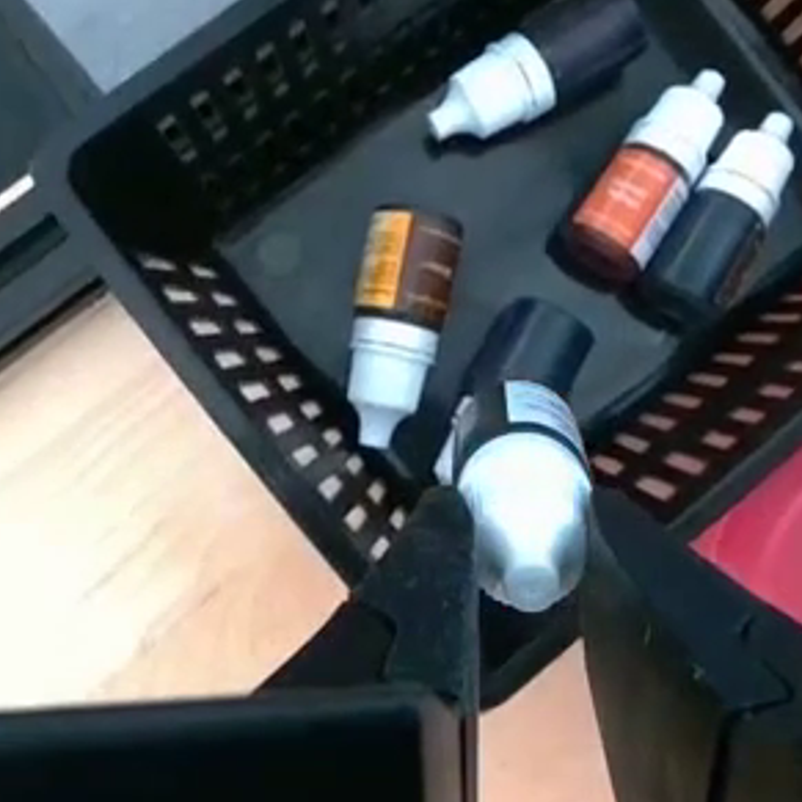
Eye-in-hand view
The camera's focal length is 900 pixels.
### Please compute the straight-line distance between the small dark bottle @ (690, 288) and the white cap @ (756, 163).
My estimate is 0.03 m.

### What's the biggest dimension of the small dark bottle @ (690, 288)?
I'd say 0.05 m.

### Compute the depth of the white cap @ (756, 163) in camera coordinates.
It's about 0.18 m away.

